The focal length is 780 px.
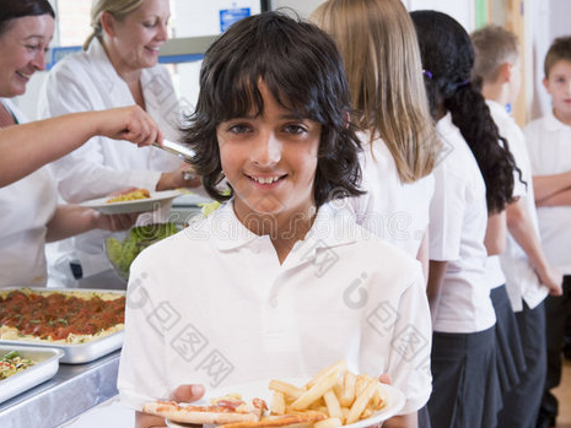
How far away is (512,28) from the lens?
4.12 m

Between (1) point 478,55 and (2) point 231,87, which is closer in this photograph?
(2) point 231,87

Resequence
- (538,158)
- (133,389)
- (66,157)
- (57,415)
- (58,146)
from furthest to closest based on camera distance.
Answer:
(538,158)
(66,157)
(58,146)
(57,415)
(133,389)

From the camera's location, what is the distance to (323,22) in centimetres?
164

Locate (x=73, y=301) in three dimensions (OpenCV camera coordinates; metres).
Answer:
(-0.45, 0.19, 1.65)

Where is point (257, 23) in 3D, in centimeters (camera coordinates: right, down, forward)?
(-4, -25, 103)

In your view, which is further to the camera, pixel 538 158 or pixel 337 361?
pixel 538 158

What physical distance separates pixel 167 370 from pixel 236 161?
0.94 ft

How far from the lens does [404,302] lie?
1007 millimetres

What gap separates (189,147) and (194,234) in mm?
189

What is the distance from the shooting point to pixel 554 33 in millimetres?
5054

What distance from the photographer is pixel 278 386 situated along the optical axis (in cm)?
85

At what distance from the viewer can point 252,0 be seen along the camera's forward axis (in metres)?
3.27

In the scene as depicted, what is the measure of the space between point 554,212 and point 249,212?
2.25 meters

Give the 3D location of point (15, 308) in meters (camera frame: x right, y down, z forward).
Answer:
(-0.55, 0.19, 1.60)

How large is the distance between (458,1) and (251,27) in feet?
9.20

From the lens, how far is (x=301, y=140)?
100 cm

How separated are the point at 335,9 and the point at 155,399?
37.9 inches

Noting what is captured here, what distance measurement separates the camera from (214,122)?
1.03m

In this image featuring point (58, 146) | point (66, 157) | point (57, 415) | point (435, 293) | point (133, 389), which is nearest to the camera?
point (133, 389)

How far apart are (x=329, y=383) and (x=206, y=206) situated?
30.2 inches

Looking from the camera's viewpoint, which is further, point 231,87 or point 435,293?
point 435,293

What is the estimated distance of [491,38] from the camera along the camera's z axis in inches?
104
